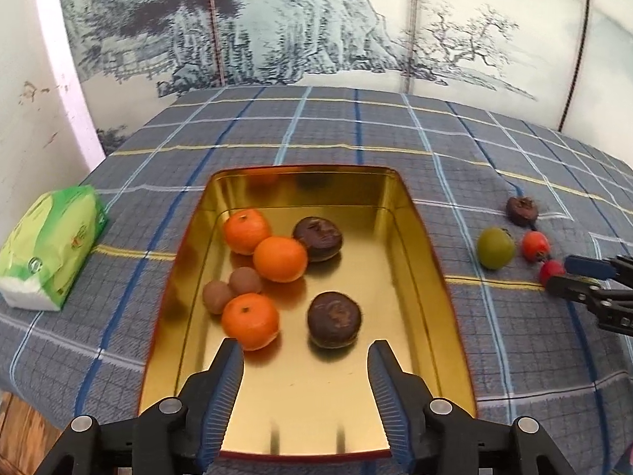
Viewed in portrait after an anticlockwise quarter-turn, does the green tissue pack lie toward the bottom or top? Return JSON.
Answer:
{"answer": "bottom"}
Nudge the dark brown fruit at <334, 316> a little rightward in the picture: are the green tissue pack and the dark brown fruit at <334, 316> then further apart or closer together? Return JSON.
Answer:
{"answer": "further apart"}
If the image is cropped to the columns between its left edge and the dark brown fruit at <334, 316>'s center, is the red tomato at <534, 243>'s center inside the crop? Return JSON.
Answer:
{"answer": "no"}
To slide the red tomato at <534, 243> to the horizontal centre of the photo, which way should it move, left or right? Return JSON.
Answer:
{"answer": "left"}
